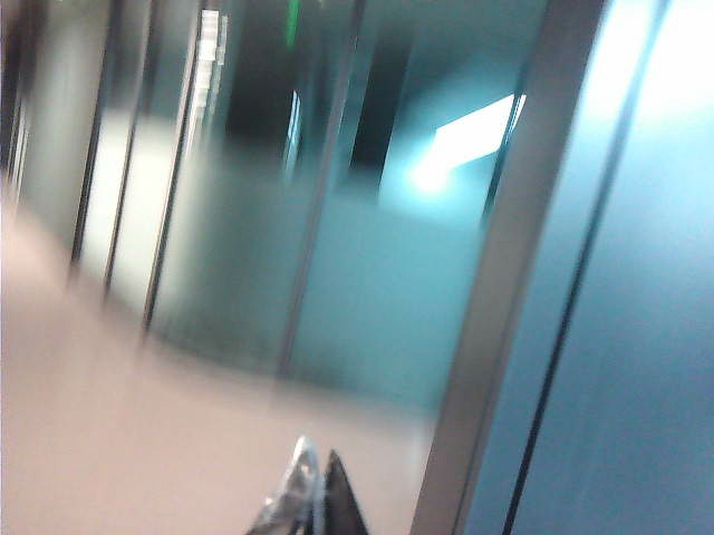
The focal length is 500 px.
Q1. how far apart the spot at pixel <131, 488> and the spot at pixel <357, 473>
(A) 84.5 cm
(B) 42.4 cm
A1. A

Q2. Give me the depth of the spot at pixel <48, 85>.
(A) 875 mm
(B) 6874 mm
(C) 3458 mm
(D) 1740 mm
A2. C

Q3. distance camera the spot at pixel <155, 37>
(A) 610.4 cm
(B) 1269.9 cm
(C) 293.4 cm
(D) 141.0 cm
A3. C

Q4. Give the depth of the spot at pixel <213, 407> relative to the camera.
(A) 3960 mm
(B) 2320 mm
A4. B

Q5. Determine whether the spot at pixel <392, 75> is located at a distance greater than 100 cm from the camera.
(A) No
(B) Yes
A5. B

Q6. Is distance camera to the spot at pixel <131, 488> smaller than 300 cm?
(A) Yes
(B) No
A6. A

